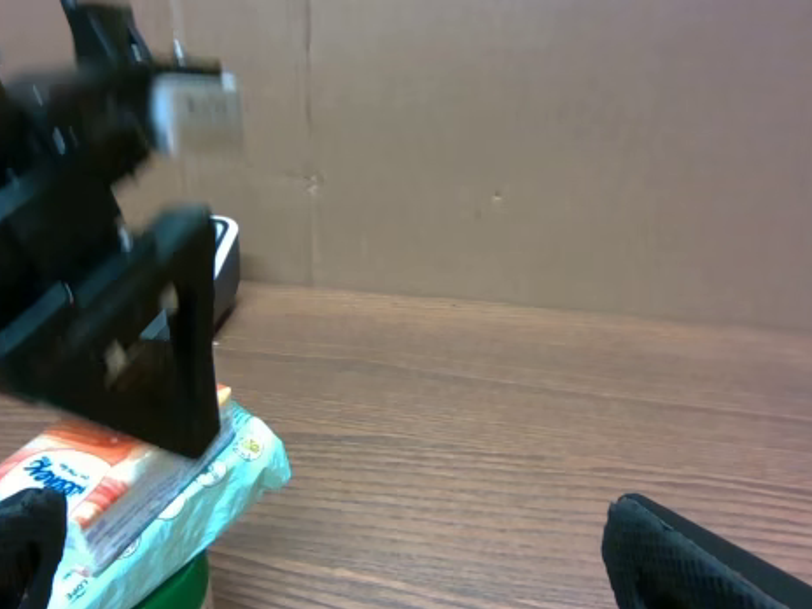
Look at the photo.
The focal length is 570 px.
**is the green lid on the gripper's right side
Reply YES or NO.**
NO

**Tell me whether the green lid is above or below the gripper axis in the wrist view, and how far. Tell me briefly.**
Nudge it 9.8 centimetres down.

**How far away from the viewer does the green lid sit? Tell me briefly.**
19.2 centimetres from the camera.

